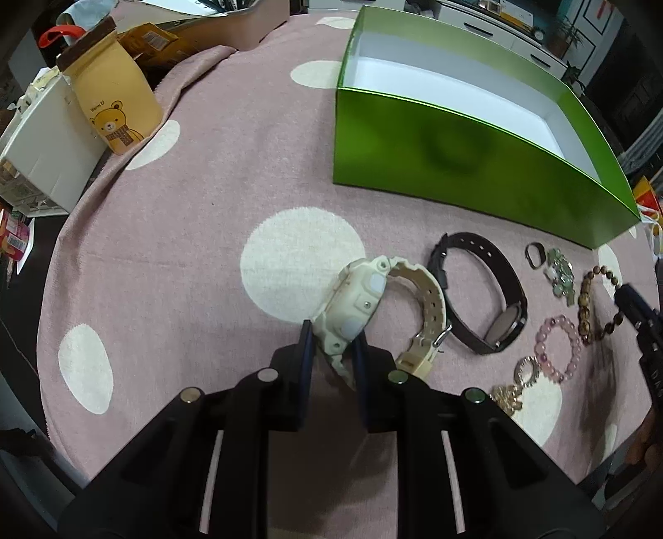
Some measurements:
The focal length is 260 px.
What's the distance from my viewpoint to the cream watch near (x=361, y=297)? Around 9.5 cm.
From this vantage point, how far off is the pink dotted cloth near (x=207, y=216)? Around 15.0 cm.
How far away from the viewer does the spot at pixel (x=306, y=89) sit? Around 19.8 cm.
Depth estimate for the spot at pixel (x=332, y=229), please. Around 14.9 cm.
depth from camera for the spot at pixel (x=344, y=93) Around 9.3 cm.
